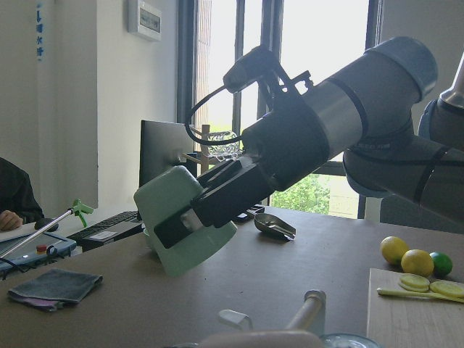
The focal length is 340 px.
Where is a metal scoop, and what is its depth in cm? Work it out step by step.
Position in the image: (266, 222)
Endpoints: (254, 219), (295, 231)
Size in the image = √((295 - 254)² + (231 - 219)²) = 43 px
Real size ≈ 13.7 cm
Depth = focal length · real size / size in the image = 340 · 13.7 / 43 = 108.3 cm
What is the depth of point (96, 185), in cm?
221.8
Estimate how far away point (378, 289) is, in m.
0.683
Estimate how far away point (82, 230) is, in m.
1.276
